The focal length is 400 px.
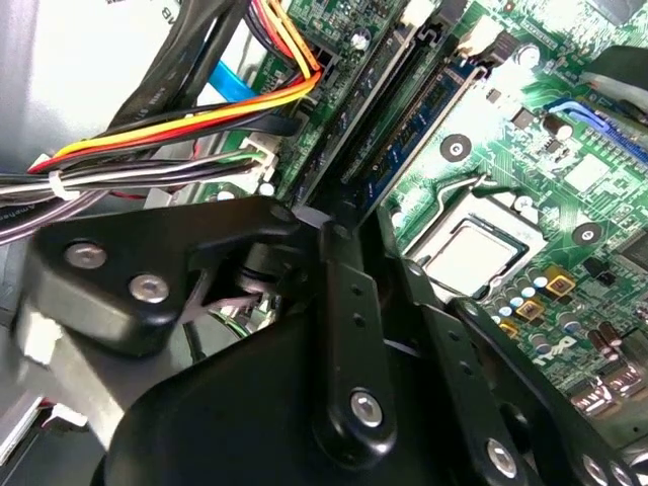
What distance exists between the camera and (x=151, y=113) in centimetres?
10.8

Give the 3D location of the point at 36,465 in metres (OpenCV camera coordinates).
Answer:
(-0.143, 0.113, 0.199)

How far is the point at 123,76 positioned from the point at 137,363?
0.143m

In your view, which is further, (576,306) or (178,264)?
(576,306)

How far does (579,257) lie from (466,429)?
0.150m

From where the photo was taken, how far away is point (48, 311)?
2.76 inches

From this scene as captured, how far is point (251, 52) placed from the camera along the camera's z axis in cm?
15.1

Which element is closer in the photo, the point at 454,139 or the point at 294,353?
the point at 294,353

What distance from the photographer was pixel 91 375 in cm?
6.7

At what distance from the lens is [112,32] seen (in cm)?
15.9

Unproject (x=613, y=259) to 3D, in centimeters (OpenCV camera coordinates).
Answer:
(13.4, 0.9, 18.3)

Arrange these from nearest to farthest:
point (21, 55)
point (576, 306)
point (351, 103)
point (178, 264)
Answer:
1. point (178, 264)
2. point (351, 103)
3. point (21, 55)
4. point (576, 306)

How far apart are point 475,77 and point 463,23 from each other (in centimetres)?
2.0

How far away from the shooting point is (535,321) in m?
0.206

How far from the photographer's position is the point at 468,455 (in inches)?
2.54

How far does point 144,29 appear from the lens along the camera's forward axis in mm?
158

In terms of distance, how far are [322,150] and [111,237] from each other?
0.087m

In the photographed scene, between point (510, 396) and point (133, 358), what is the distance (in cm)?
8.8

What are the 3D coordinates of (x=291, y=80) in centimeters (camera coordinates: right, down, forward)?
(-0.9, -4.7, 11.8)

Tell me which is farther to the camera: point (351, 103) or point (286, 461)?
point (351, 103)

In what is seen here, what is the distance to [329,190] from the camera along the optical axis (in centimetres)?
15.8

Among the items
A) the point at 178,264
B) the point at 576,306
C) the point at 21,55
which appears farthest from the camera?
the point at 576,306
